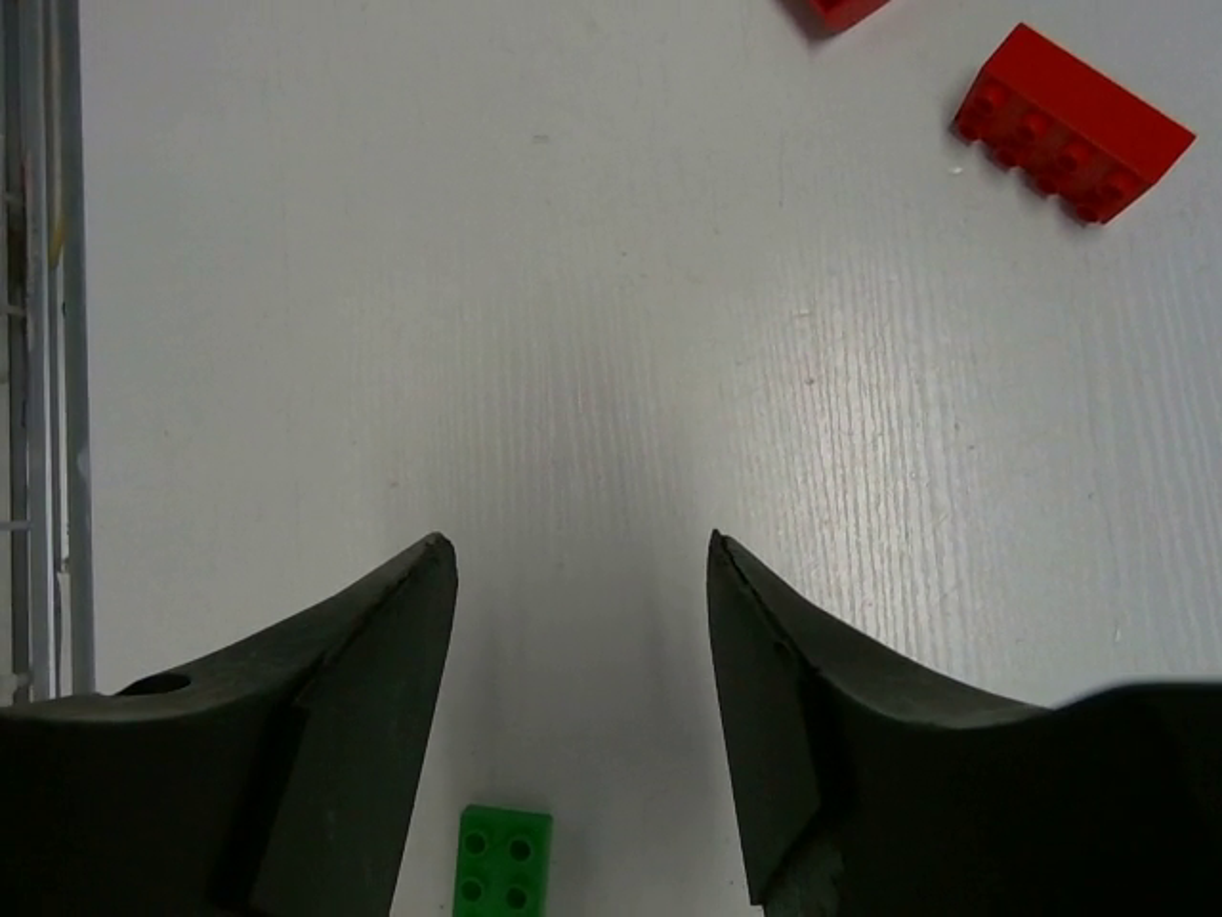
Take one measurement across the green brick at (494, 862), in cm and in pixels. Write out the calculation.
Physical size ≈ 3.2 cm
Edges: (457, 860), (546, 867)
Apparent size = √((546 − 457)² + (867 − 860)²) = 89 px
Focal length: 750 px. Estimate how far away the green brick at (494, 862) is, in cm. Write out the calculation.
Depth = focal length × physical size / apparent size = 750 × 3.2 / 89 = 27.0 cm
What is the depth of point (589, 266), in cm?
28.0
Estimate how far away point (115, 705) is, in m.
0.066
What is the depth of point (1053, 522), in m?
0.248
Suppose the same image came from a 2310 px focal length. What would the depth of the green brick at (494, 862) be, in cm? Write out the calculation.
Depth = focal length × physical size / apparent size = 2310 × 3.2 / 89 = 83.1 cm
